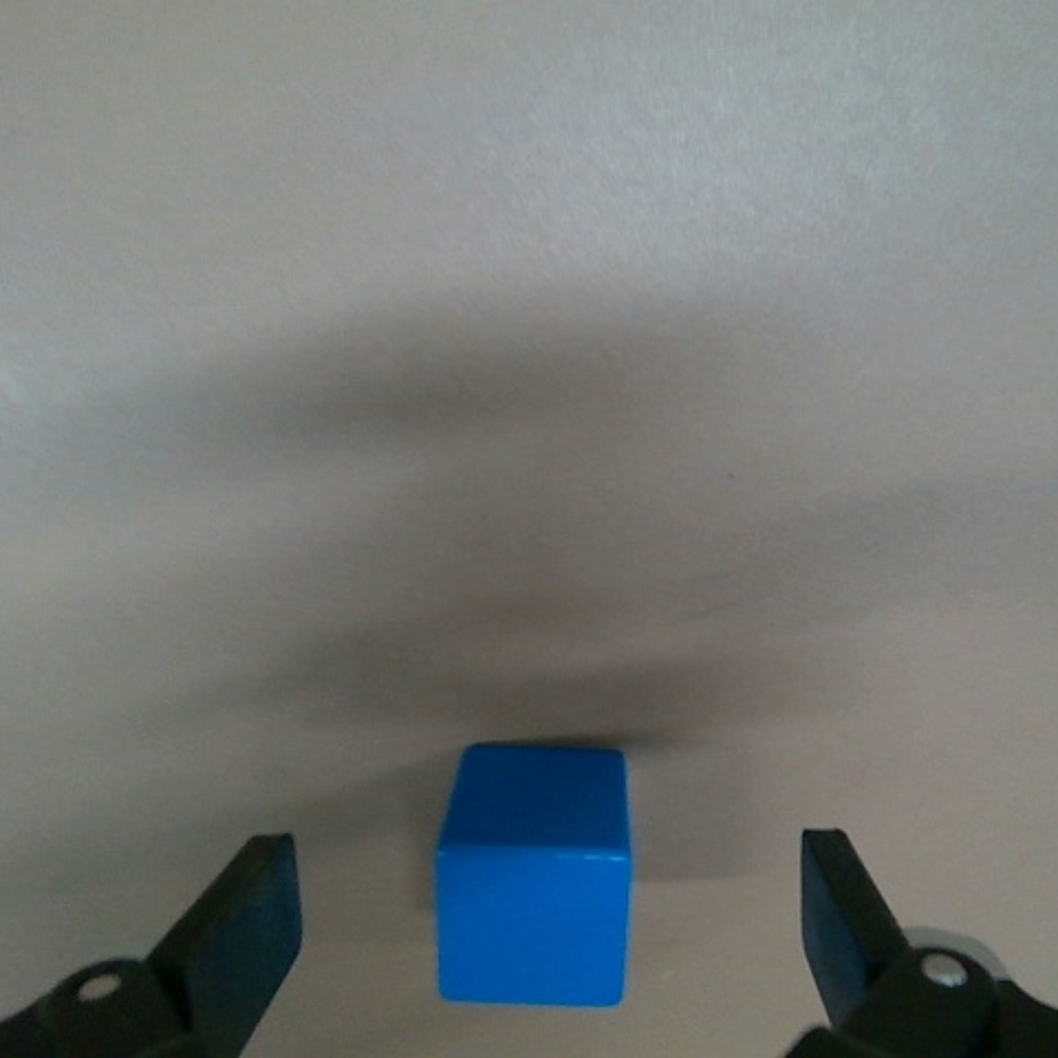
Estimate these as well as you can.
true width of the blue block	5 centimetres
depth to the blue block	22 centimetres
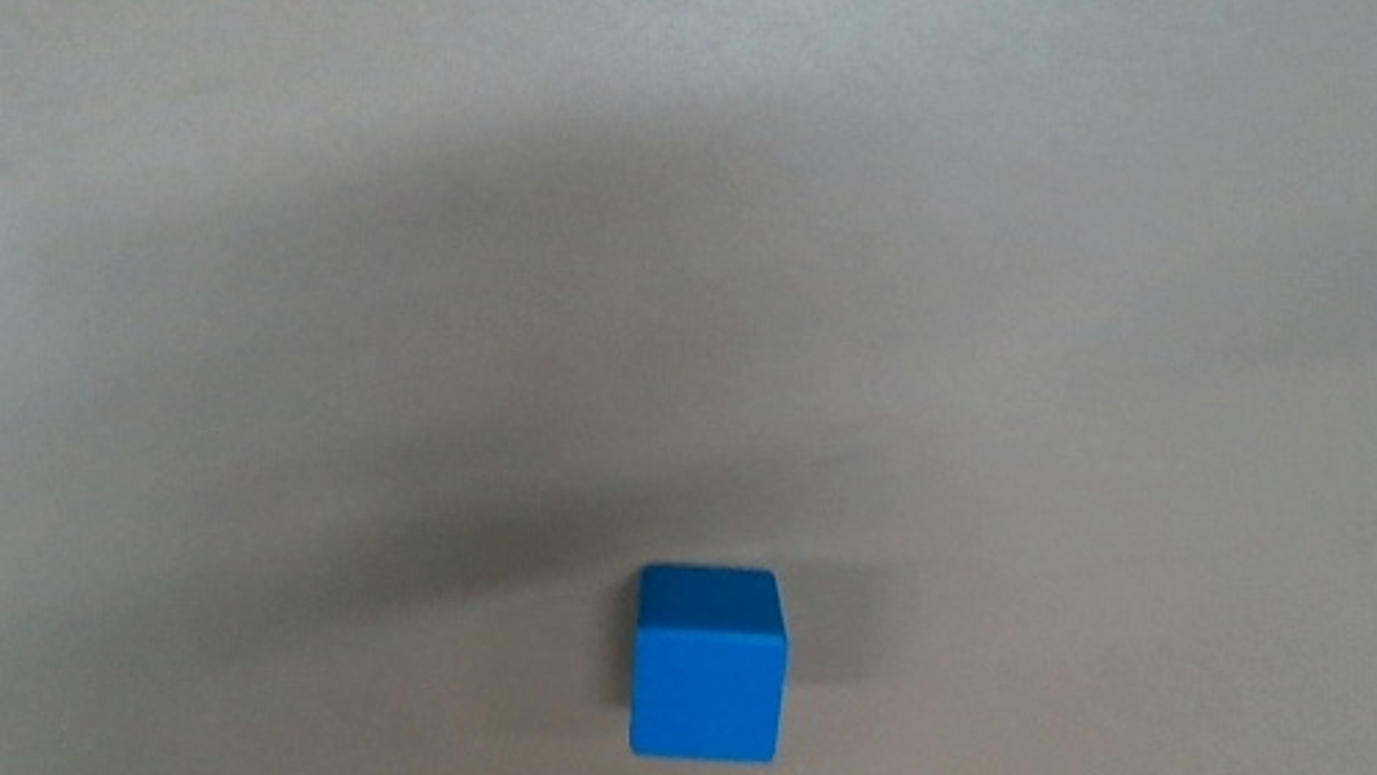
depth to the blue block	35 centimetres
